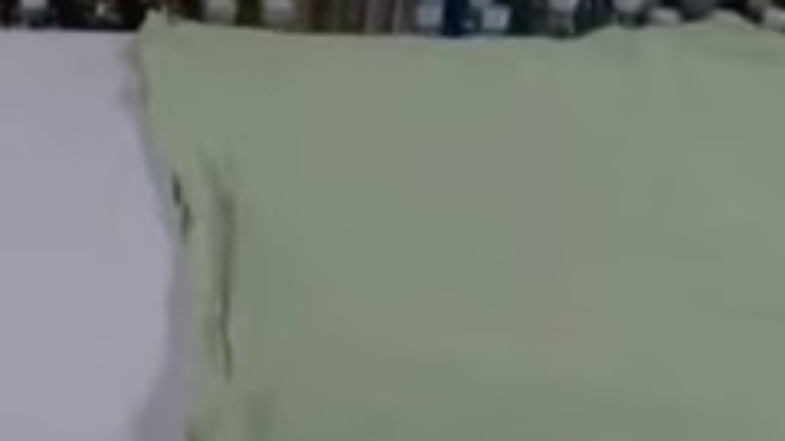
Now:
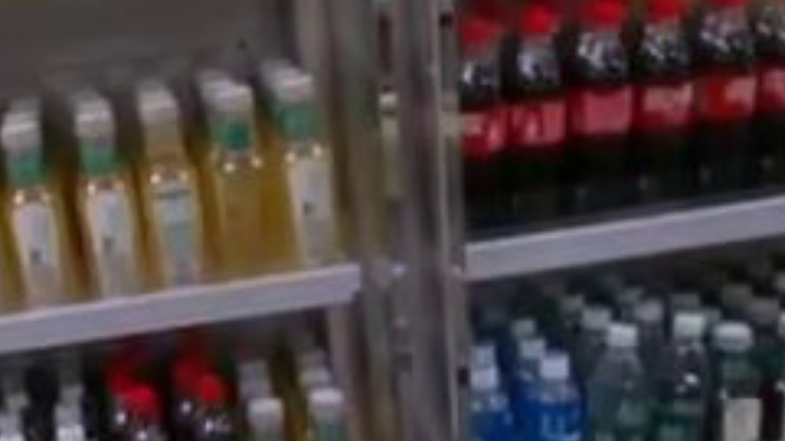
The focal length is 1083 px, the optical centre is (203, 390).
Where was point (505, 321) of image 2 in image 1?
out of view
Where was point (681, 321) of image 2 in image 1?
out of view
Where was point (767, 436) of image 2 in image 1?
hidden
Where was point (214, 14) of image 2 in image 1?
out of view
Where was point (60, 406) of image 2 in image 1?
out of view
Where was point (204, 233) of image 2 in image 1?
out of view
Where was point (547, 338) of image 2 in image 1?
out of view
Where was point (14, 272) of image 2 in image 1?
out of view
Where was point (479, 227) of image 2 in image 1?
out of view
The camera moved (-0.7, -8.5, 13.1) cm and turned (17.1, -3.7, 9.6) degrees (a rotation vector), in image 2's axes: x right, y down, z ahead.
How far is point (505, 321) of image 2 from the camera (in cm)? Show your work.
Same point in image 1: out of view, so can't triangulate
Depth by eye ≈ 136.0 cm
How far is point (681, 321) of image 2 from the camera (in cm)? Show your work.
Same point in image 1: out of view, so can't triangulate
Depth by eye ≈ 123.4 cm
